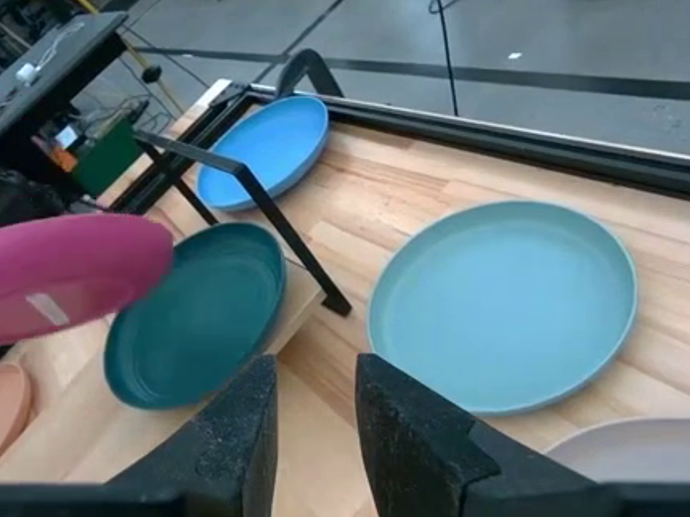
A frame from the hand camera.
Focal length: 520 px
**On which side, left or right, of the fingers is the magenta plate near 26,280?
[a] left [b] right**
a

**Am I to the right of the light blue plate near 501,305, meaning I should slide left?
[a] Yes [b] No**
b

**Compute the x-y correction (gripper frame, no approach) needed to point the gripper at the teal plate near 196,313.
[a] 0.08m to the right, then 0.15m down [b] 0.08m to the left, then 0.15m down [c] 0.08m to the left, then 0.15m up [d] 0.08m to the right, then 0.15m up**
b

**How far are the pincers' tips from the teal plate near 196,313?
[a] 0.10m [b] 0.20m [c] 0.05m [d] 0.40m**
d

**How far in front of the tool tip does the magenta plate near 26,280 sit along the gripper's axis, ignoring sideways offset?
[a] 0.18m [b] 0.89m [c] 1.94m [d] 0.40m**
a

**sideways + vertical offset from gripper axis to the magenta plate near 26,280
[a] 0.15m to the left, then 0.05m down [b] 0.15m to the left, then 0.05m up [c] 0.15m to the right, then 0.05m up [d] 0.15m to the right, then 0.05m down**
a

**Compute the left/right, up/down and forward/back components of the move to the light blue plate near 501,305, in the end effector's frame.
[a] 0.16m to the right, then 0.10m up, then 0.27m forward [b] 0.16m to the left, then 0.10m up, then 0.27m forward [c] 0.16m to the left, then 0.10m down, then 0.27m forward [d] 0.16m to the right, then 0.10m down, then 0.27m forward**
d

